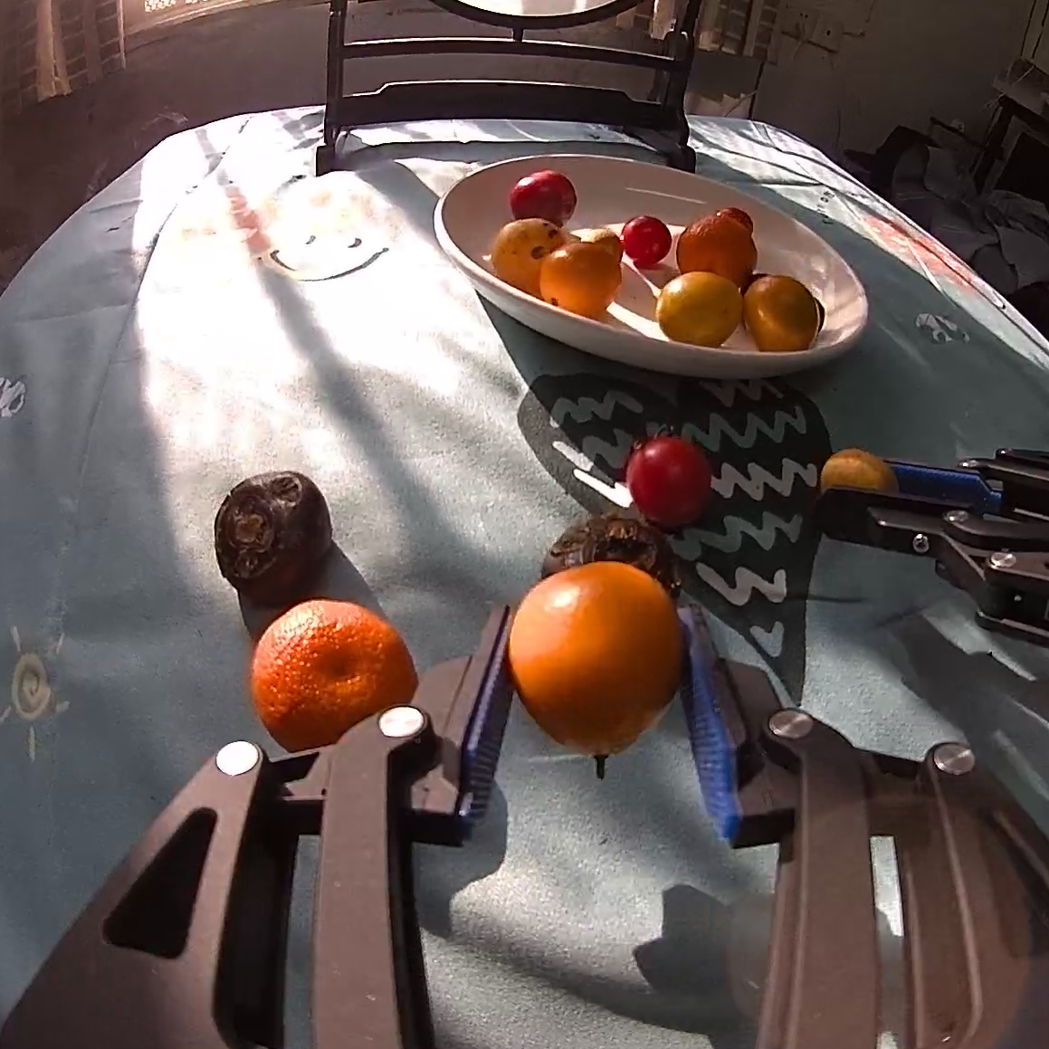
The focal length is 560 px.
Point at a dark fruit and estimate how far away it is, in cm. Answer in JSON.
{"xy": [274, 525], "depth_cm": 14.9}
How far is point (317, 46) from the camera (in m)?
0.708
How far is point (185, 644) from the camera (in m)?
0.135
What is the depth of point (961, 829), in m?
0.048
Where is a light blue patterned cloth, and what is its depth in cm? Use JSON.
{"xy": [233, 317], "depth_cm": 23.2}
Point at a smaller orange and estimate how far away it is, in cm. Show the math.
Position in the image: (581, 276)
Edge pixels: (543, 262), (618, 290)
Span in the image = sqrt((618 - 543)**2 + (290 - 262)**2) = 80 px
Real span ~ 3.7 cm
Distance from the camera = focal length * real span / span in the image = 560 * 3.7 / 80 = 25.9 cm
